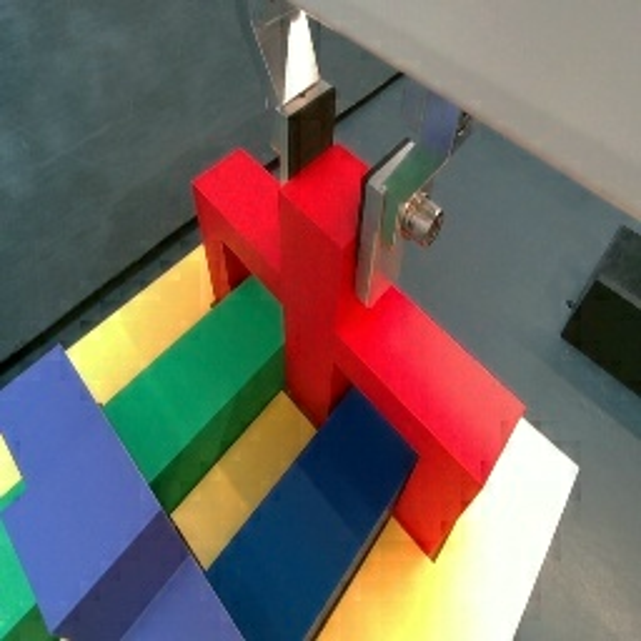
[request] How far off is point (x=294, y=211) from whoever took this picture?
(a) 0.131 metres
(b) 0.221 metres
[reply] a
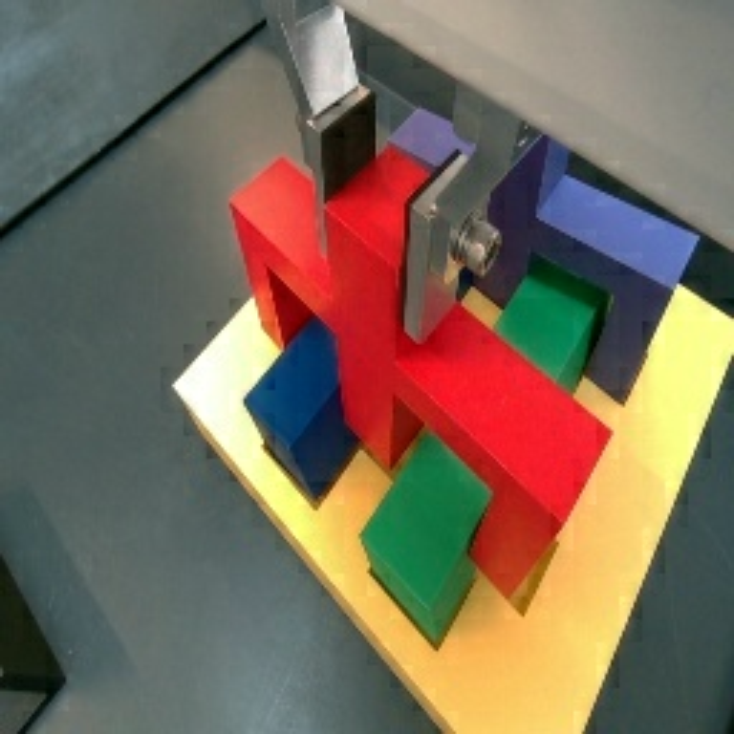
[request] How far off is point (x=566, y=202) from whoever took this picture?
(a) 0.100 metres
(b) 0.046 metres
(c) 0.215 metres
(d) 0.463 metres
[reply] c
